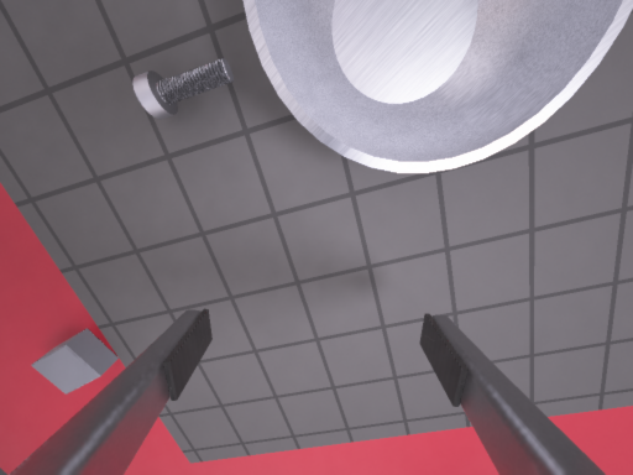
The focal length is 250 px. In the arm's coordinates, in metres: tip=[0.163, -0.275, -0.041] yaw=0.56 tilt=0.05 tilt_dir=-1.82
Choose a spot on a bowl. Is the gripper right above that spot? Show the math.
Bowl: at (428, 71)
Spot straight below the gripper: (319, 278)
Error right in the image ≈ 0.039 m
Error up in the image ≈ 0.090 m
Image right, in the arm's axes = (cos(yaw), sin(yaw)) = (cos(0.56), sin(0.56)) = (0.847, 0.531)
Image up, in the arm's axes = (-sin(yaw), cos(yaw)) = (-0.531, 0.847)
Move = error right × image right + error up × image up = 0.039 × (0.847, 0.531) + 0.090 × (-0.531, 0.847) = (-0.015, 0.097) m
Goal = tip + move = (0.163, -0.275) + (-0.015, 0.097) = (0.148, -0.178) m
Distance to move = √((-0.015)² + 0.097²) = 0.098 m
Lined up (within 0.02 m)? 0.098 ≥ 0.02, so no
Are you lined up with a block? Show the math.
Block: at (76, 361)
Spot straight below the gripper: (319, 278)
Error right in the image ≈ -0.131 m
Error up in the image ≈ -0.049 m
Image right, in the arm's axes = (cos(yaw), sin(yaw)) = (cos(0.56), sin(0.56)) = (0.847, 0.531)
Image up, in the arm's axes = (-sin(yaw), cos(yaw)) = (-0.531, 0.847)
Move = error right × image right + error up × image up = -0.131 × (0.847, 0.531) + (-0.049) × (-0.531, 0.847) = (-0.085, -0.111) m
Goal = tip + move = (0.163, -0.275) + (-0.085, -0.111) = (0.078, -0.386) m
Distance to move = √((-0.085)² + (-0.111)²) = 0.140 m
Lined up (within 0.02 m)? 0.140 ≥ 0.02, so no
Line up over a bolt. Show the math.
Bolt: at (178, 87)
Spot straight below the gripper: (319, 278)
Error right in the image ≈ -0.053 m
Error up in the image ≈ 0.083 m
Image right, in the arm's axes = (cos(yaw), sin(yaw)) = (cos(0.56), sin(0.56)) = (0.847, 0.531)
Image up, in the arm's axes = (-sin(yaw), cos(yaw)) = (-0.531, 0.847)
Move = error right × image right + error up × image up = -0.053 × (0.847, 0.531) + 0.083 × (-0.531, 0.847) = (-0.089, 0.042) m
Goal = tip + move = (0.163, -0.275) + (-0.089, 0.042) = (0.074, -0.233) m
Distance to move = √((-0.089)² + 0.042²) = 0.098 m
Lined up already (within 0.02 m)? 0.098 ≥ 0.02, so no
